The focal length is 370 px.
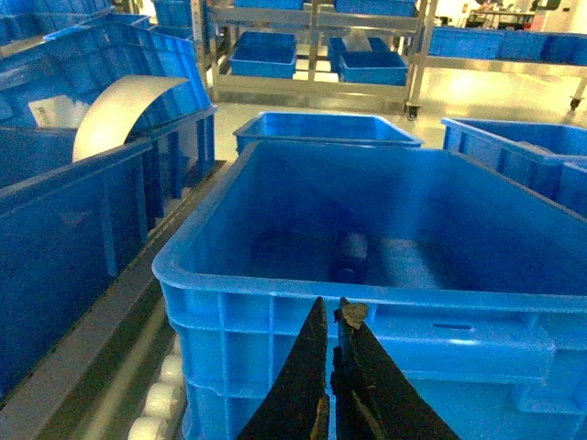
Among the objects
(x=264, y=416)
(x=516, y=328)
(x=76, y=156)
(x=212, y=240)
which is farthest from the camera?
(x=76, y=156)

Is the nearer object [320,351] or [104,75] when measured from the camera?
[320,351]

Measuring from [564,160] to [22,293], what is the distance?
2.249ft

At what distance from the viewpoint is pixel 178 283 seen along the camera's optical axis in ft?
0.595

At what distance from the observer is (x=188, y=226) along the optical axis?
0.825 ft

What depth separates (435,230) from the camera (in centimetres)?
59.3

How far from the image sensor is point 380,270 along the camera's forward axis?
0.533 m

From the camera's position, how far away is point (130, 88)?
51.9 cm

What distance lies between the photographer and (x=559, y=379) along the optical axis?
8.28 inches

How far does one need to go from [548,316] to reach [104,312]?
386 millimetres

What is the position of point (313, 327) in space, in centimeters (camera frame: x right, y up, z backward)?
(0.3, -2.3, -8.6)

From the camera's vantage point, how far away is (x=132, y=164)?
19.53 inches

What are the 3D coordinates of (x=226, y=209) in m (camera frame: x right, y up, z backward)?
(-0.067, 0.018, -0.330)

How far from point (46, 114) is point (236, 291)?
578 mm

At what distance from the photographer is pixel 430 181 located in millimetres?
579

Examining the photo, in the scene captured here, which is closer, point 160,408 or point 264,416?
point 264,416

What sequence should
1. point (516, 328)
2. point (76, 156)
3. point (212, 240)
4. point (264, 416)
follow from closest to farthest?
1. point (264, 416)
2. point (516, 328)
3. point (212, 240)
4. point (76, 156)

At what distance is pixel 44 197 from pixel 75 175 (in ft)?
0.166

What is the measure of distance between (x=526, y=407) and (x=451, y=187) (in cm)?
38.4

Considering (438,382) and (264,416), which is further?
(438,382)

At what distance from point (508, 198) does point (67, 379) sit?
46.1cm

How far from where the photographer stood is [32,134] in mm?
519

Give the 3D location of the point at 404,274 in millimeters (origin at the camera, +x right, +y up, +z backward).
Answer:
(145, -64, -528)
